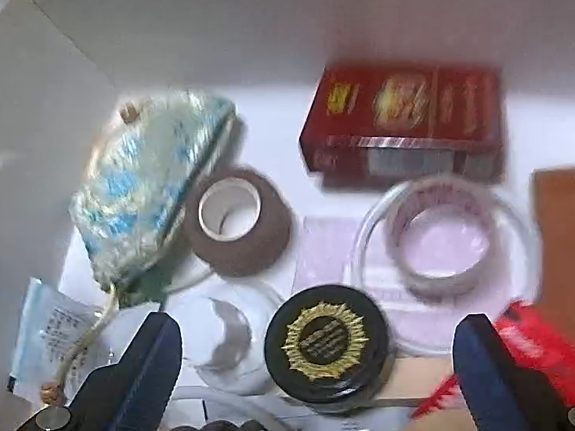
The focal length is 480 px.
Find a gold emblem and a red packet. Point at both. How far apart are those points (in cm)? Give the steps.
Gold emblem: pixel (326, 344), depth ≈ 16.7 cm
Red packet: pixel (406, 120), depth ≈ 20.5 cm
Offset in the image plane ≈ 9.3 cm
Depth offset = 20.5 - 16.7 = 3.8 cm
Straight-line distance = √(offset in the image plane² + depth offset²) = √(9.3² + 3.8²) = 10.0 cm
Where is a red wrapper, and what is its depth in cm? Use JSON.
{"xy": [558, 363], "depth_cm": 14.3}
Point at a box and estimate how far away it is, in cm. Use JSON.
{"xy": [316, 2], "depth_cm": 21.1}
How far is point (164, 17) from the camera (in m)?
0.232
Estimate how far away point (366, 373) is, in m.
0.159
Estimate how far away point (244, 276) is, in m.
0.212
